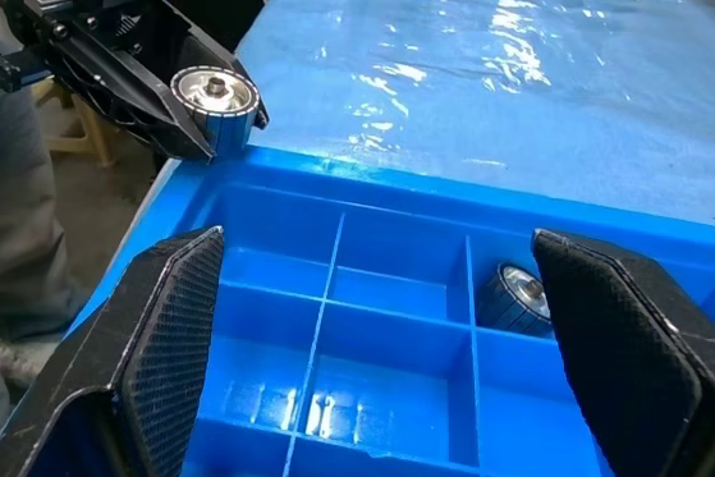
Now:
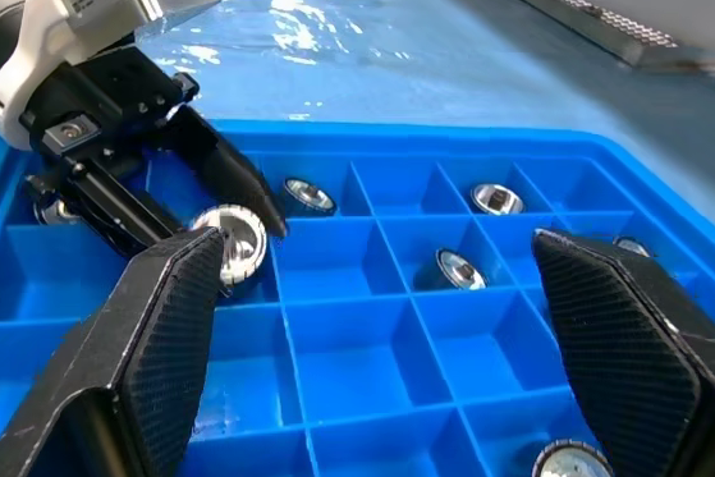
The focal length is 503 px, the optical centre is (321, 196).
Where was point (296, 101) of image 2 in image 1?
[515, 146]
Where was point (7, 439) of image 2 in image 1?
on the gripper
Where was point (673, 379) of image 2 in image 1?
on the gripper
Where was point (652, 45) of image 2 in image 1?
out of view
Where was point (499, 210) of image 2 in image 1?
out of view
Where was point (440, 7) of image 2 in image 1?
out of view
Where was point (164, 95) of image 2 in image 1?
moved
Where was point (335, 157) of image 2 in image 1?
hidden
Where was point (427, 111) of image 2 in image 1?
[691, 183]
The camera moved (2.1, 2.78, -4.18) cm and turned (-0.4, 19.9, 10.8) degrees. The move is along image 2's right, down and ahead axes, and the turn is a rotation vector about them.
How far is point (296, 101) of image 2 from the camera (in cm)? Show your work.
Same point in image 1: (515, 146)
Lens distortion: small
Corrected for the turn = (515, 146) rotated by (0.4, -19.9, -10.8) degrees = (320, 128)
Disparity in y = 128 - 101 = 27 px
Pixels from centre = 128 - 196 = -68 px
Depth = (focal length * move down - pixels from centre * move ahead) / disparity = (503 * 2.78 - (-68) * (-4.18)) / 27 = (1398.34 - 284.24) / 27 = 1114.1 / 27 = 41.3 cm
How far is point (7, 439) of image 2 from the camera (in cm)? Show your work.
Same point in image 1: it moves with the camera, so can't triangulate
Depth by eye ≈ 5.5 cm
